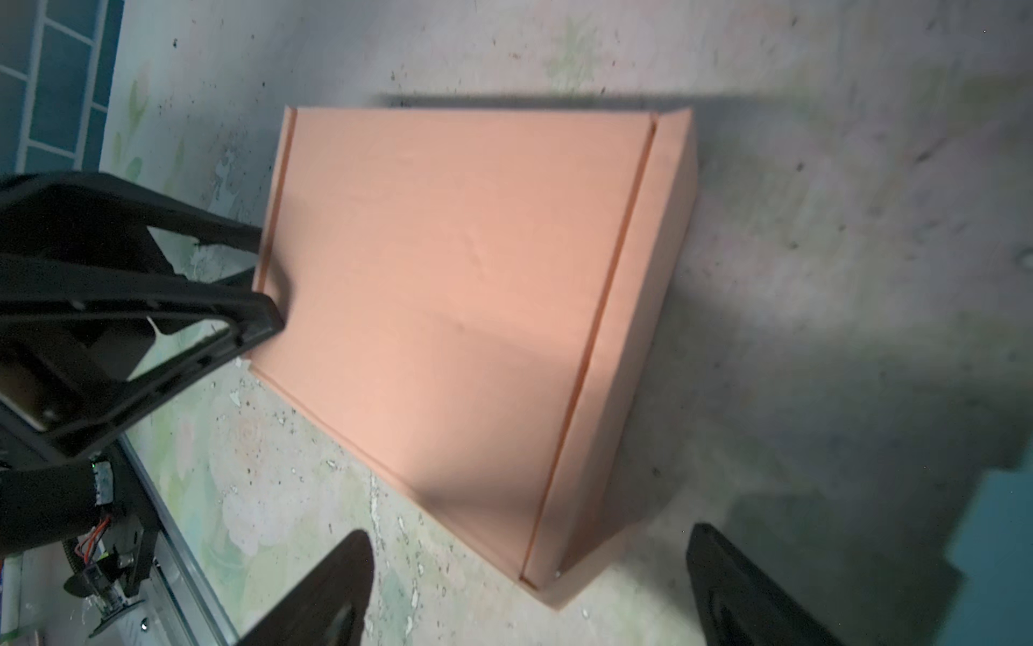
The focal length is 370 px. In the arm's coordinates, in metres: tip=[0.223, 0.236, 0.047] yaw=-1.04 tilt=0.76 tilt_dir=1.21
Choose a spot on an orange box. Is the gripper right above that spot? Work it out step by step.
Orange box: pixel (471, 240)
Where the gripper would land: (521, 546)
Error right in the picture ≈ -0.010 m
Error up in the picture ≈ 0.076 m
Picture right, in the arm's axes = (cos(yaw), sin(yaw)) = (cos(-1.04), sin(-1.04)) = (0.506, -0.862)
Picture up, in the arm's axes = (-sin(yaw), cos(yaw)) = (0.862, 0.506)
Move = error right × picture right + error up × picture up = -0.010 × (0.506, -0.862) + 0.076 × (0.862, 0.506) = (0.060, 0.047) m
Target = tip + move = (0.223, 0.236) + (0.060, 0.047) = (0.283, 0.283) m
Length of the move = √(0.060² + 0.047²) = 0.076 m
Lined up (within 0.02 m)? 0.076 ≥ 0.02, so no
